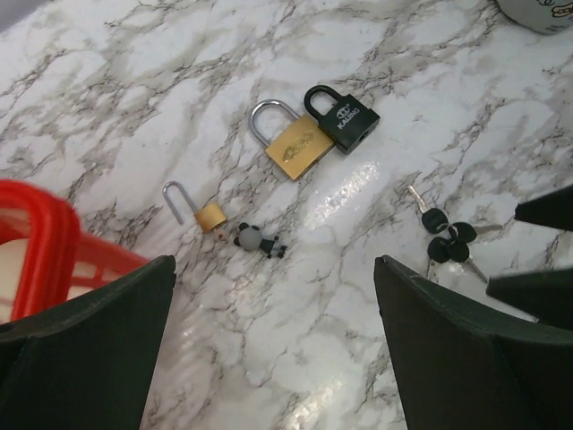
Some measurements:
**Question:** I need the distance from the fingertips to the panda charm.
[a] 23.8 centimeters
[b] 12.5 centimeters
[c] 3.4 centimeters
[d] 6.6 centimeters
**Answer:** a

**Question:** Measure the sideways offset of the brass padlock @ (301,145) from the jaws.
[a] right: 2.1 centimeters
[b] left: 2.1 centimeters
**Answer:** a

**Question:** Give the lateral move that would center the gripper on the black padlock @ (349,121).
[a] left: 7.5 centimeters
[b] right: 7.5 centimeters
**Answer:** b

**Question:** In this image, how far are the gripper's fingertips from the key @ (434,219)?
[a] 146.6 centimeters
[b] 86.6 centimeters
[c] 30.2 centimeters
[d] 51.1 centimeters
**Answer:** c

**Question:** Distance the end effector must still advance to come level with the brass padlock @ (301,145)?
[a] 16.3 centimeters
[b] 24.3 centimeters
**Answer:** b

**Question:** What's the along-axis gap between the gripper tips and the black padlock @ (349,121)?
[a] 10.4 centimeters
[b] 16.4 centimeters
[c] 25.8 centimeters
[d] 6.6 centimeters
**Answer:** c

